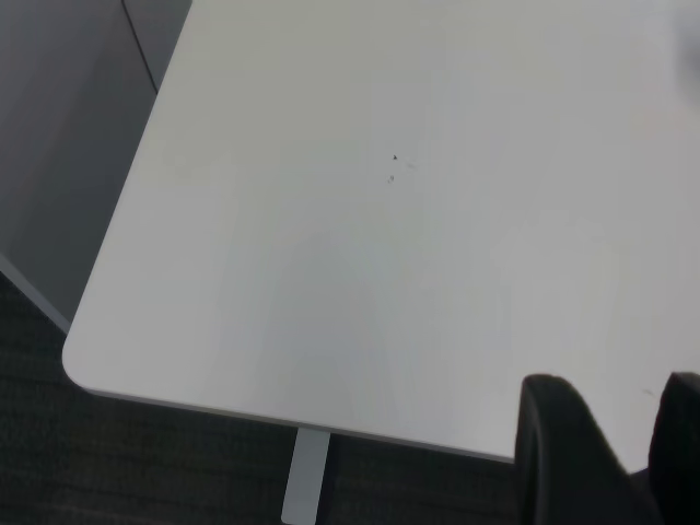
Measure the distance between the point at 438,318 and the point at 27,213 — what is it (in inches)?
24.37

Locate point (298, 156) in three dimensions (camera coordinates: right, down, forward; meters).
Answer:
(-0.051, -0.099, 0.579)

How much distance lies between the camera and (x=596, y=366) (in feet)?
1.600

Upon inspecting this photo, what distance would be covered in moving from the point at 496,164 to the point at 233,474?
2.630ft

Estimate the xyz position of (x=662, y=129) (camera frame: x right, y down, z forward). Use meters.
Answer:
(0.262, -0.121, 0.581)

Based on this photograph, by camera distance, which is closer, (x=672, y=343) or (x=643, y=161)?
(x=672, y=343)

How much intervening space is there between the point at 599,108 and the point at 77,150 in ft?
2.358

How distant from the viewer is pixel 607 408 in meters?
0.474

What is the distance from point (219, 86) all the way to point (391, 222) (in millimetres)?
213

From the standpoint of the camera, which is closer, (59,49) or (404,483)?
(59,49)

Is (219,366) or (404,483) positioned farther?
(404,483)

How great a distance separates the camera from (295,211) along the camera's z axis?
1.818 ft

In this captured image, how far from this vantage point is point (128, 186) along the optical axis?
571mm

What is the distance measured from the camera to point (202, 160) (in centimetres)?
58.0

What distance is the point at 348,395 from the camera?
483mm

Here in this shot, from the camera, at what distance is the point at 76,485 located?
1153mm

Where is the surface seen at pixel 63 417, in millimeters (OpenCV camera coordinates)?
(-523, 262, 1206)

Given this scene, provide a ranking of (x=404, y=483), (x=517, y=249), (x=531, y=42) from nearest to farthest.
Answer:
(x=517, y=249)
(x=531, y=42)
(x=404, y=483)

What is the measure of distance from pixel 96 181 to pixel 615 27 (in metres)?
0.758

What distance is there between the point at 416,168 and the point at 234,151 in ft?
0.519

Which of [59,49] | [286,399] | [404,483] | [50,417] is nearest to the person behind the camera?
[286,399]

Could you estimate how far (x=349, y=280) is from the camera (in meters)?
0.525

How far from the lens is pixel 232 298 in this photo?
0.521m
